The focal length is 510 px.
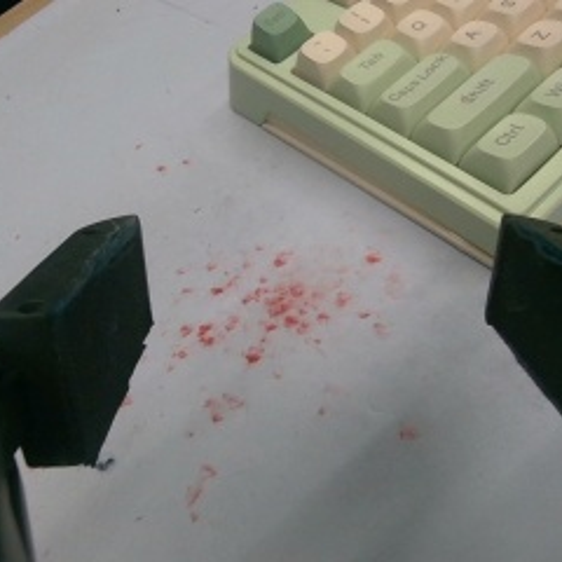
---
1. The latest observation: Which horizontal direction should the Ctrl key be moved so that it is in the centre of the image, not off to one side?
left
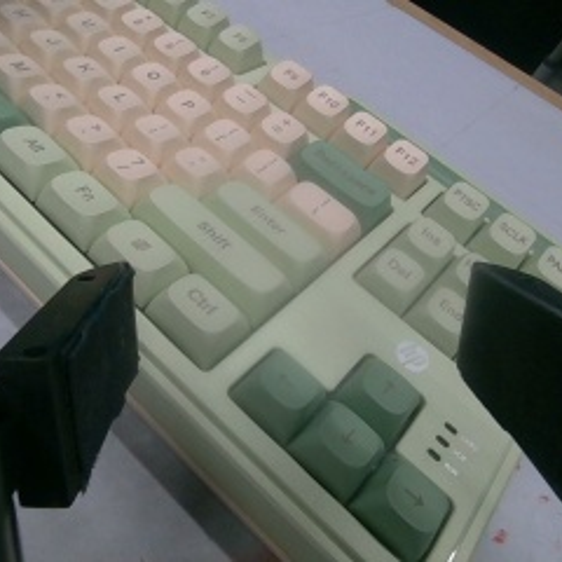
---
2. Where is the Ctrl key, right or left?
left
